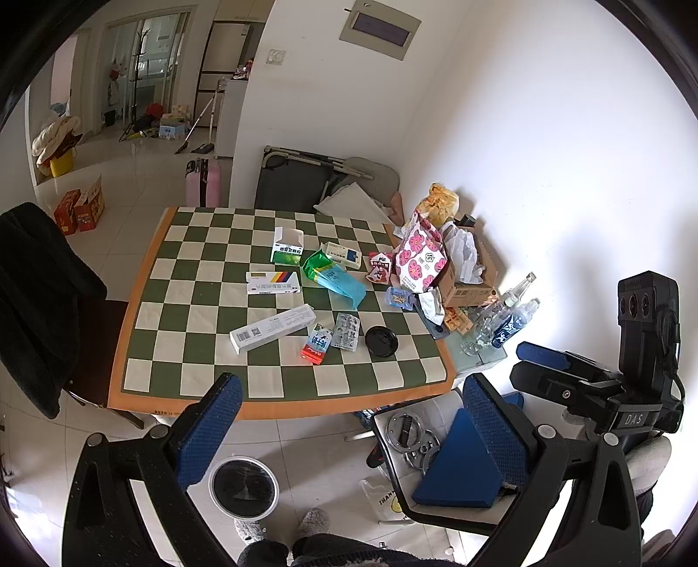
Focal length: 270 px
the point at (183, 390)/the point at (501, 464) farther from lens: The point at (183, 390)
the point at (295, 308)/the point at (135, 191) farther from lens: The point at (135, 191)
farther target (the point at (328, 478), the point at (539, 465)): The point at (328, 478)
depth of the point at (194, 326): 556 mm
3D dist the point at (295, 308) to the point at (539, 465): 633 mm
